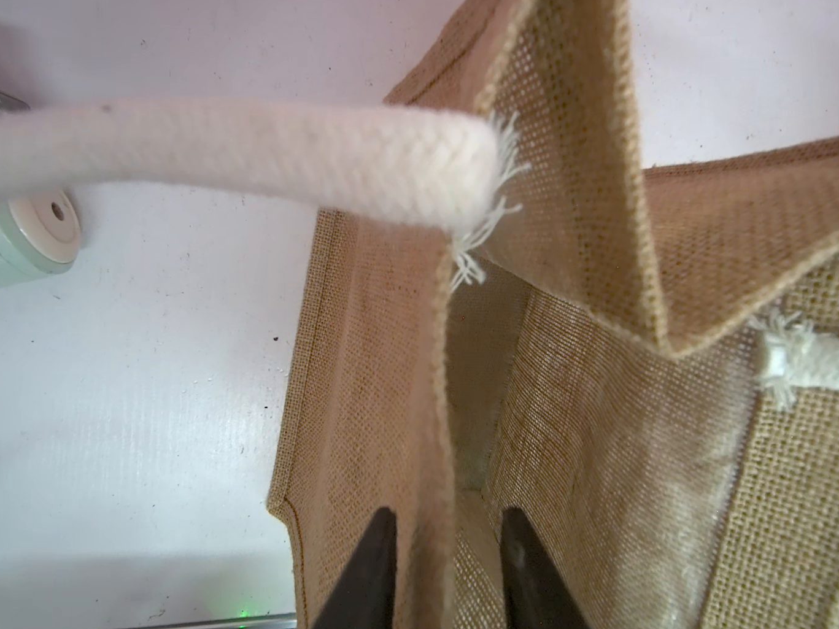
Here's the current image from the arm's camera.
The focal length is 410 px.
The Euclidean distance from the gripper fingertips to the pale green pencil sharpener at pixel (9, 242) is 223mm.
